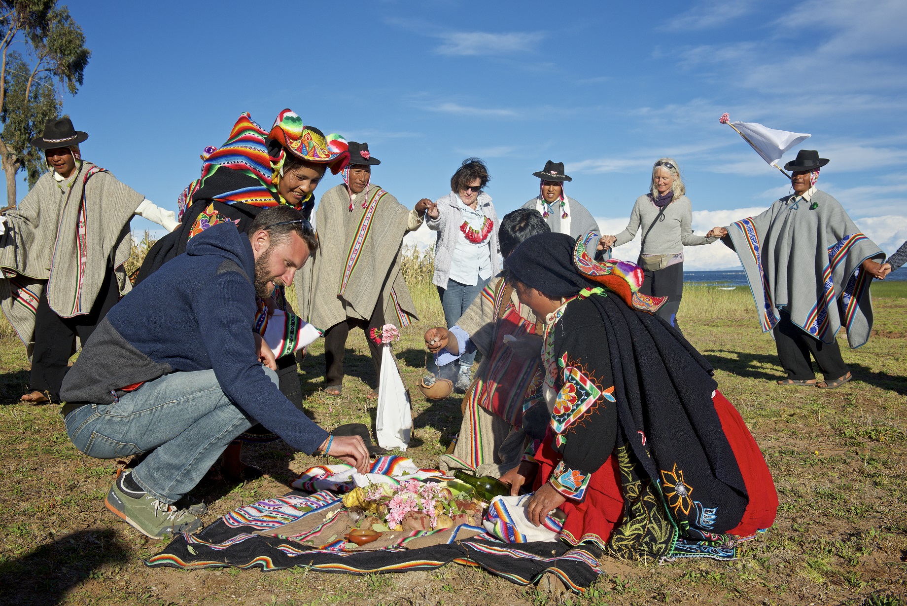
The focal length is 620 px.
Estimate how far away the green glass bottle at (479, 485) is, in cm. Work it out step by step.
Edges: (453, 474), (508, 495)
Actual span ≈ 30.8 cm
Apparent span = √((508 - 453)² + (495 - 474)²) = 59 px
Depth = focal length × actual span / apparent span = 620 × 30.8 / 59 = 323.7 cm
